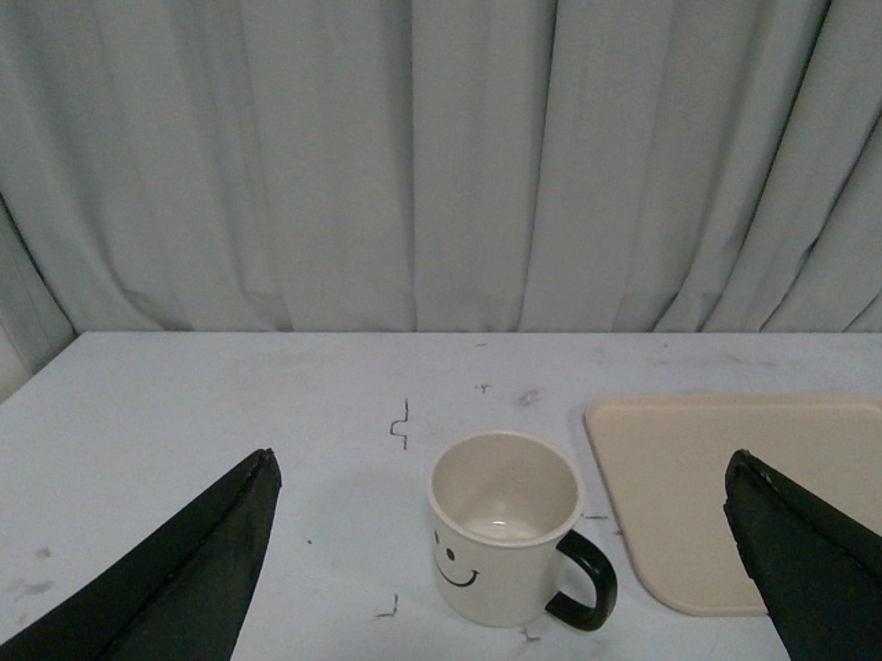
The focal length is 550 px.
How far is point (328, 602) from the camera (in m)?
0.347
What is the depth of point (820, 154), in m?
0.497
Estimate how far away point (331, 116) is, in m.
0.473
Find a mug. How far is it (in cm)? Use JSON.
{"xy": [506, 495], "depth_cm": 39.9}
